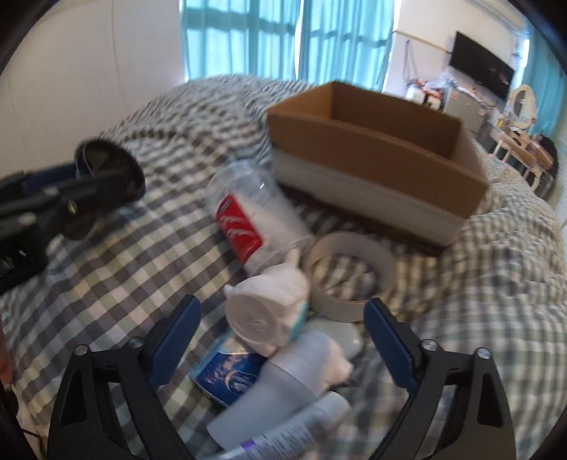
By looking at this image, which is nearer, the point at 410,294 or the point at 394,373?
the point at 394,373

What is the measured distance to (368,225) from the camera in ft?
0.74

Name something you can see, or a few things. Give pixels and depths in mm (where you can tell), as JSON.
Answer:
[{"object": "blue-labelled tube", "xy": [289, 433]}, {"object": "red label", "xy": [239, 229], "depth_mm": 161}, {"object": "tape roll", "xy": [349, 279], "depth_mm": 191}, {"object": "white figurine", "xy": [265, 315]}]

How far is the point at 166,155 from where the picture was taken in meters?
0.20

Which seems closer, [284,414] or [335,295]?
[284,414]

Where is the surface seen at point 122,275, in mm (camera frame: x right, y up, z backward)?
(-109, -26, -117)

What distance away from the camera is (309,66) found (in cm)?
180.1

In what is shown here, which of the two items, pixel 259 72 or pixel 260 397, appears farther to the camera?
pixel 259 72

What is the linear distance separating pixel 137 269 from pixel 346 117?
1.164ft

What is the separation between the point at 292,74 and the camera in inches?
70.83

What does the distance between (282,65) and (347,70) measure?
2.388 ft

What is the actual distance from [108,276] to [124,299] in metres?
0.02

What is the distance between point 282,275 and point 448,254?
0.625 ft

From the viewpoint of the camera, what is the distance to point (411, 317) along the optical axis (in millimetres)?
166

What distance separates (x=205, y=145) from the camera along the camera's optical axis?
0.23 metres

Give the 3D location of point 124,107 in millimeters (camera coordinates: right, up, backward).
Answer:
(-576, 470, -525)

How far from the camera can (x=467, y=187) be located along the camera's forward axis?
0.13 meters

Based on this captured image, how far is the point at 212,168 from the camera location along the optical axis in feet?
0.73
